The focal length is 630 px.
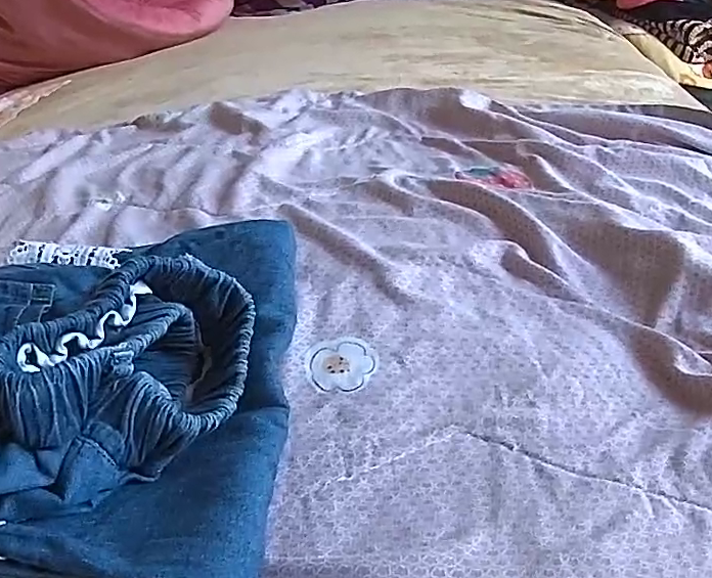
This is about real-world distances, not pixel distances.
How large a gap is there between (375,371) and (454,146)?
0.306 m

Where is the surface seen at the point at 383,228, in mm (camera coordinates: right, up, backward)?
(17, 38, -389)

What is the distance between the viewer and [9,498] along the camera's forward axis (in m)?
0.186

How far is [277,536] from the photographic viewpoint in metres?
0.205

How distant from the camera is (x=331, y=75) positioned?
0.826 meters

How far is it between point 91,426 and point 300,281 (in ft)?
0.517

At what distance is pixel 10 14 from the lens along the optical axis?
3.645ft

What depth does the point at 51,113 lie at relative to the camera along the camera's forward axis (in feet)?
2.833

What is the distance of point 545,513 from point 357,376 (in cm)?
10.6

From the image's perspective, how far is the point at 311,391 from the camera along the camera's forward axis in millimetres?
272

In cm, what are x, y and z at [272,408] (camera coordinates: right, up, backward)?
(-3.3, -4.7, -24.3)

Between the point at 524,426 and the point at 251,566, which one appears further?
the point at 524,426

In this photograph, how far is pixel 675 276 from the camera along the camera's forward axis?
1.046ft

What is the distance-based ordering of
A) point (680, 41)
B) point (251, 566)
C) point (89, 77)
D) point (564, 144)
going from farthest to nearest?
point (680, 41), point (89, 77), point (564, 144), point (251, 566)

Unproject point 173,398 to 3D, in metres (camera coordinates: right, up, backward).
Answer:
(-0.068, -0.040, -0.224)

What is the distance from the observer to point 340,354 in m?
0.292

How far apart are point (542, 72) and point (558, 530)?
0.751m

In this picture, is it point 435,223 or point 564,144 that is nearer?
point 435,223

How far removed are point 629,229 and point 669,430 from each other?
0.474 feet

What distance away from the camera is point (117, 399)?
20.9 cm

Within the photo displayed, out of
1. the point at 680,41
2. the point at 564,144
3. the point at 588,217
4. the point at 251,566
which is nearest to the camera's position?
the point at 251,566

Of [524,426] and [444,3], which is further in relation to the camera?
[444,3]

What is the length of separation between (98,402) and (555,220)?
0.295 meters
